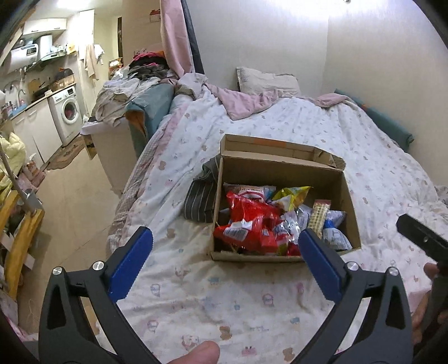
Would you say the dark striped cloth at column 202, row 196 lies more than 80 centimetres from where the camera is? (yes/no)
no
Does the camera see the tan cracker stick pack at column 319, row 216 at a greater distance than the open cardboard box at column 283, row 174? (yes/no)
no
What is the depth value of the point at column 198, row 234? Reply in plain English.
Roughly 35.0 centimetres from the viewpoint.
Estimate the camera's range to the yellow bag at column 293, row 195. Reply in plain English.
It's roughly 32.8 centimetres from the lens.
Is the pillow at column 266, row 81 set back farther from the camera than the white printed quilt at column 224, row 294? (yes/no)
yes
